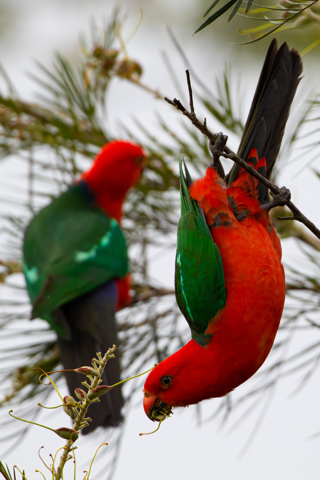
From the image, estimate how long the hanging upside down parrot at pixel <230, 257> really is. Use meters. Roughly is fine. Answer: 0.38 m
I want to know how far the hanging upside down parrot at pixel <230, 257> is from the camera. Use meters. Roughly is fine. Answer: 0.75 m
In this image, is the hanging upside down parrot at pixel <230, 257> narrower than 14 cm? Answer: Yes
